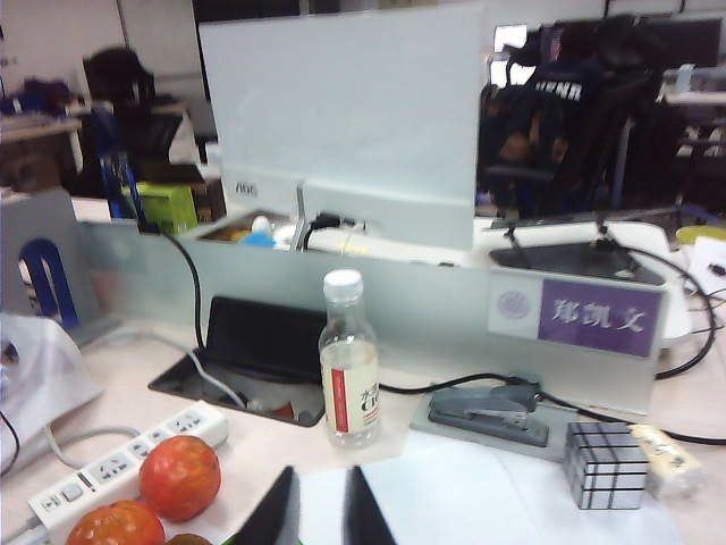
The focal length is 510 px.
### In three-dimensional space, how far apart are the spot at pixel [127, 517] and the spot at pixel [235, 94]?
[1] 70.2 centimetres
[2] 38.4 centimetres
[1] 70.2 centimetres

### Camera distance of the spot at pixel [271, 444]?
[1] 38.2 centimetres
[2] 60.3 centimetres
[2] 60.3 centimetres

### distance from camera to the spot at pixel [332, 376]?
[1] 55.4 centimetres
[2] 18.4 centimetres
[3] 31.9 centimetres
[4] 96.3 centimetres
[1] 55.4 centimetres

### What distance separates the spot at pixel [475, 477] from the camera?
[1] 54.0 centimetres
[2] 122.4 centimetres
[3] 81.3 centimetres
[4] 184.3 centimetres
[1] 54.0 centimetres

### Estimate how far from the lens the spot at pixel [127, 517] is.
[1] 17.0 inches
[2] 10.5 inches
[1] 17.0 inches

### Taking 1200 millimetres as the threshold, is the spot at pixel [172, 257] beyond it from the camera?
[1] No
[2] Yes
[1] No

